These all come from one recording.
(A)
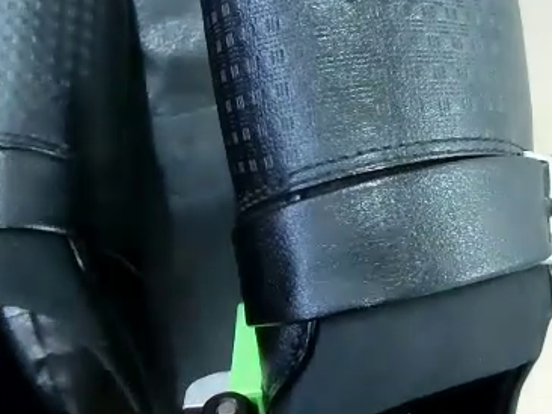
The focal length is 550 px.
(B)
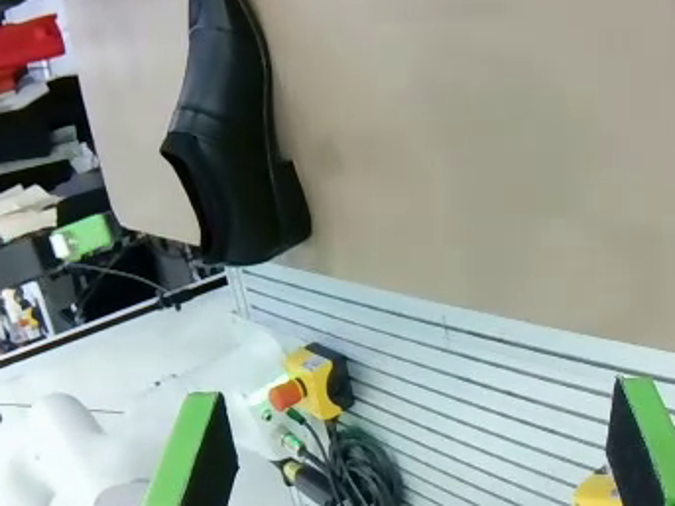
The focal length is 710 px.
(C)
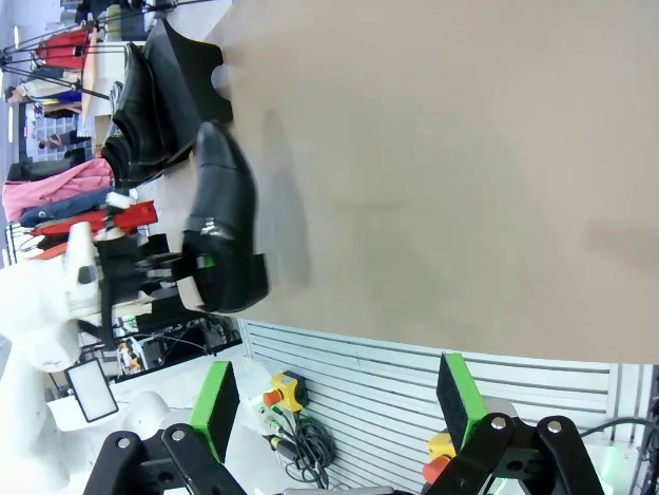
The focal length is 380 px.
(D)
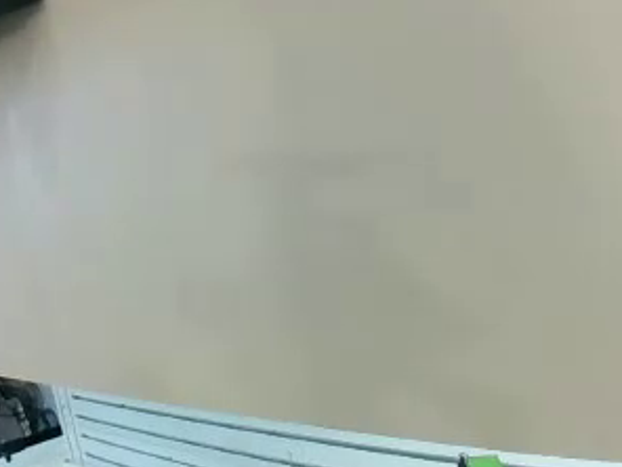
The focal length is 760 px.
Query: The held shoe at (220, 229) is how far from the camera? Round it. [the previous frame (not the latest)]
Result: ~49 centimetres.
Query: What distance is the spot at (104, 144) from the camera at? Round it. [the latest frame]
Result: ~61 centimetres.
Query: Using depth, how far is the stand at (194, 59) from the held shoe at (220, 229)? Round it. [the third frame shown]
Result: ~35 centimetres.
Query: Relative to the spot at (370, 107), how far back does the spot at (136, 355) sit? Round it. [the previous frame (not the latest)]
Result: ~241 centimetres.
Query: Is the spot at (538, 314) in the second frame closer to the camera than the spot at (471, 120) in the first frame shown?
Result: Nope.
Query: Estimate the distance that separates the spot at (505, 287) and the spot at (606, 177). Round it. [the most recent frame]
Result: ~8 centimetres.
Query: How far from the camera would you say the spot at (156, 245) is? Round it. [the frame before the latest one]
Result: ~208 centimetres.
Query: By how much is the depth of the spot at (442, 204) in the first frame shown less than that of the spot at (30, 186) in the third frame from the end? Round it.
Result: 199 centimetres.
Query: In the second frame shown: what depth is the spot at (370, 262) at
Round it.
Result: ~58 centimetres.
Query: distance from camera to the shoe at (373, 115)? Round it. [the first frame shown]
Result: ~8 centimetres.
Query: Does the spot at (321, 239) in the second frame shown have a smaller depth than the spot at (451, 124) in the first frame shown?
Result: Nope.
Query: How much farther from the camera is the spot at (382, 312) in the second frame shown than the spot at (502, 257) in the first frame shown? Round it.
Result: 76 centimetres.
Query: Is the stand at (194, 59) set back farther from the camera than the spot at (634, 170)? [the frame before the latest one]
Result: Yep.
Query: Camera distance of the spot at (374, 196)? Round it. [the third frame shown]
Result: ~44 centimetres.
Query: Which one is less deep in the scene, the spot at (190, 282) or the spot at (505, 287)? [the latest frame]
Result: The spot at (505, 287).
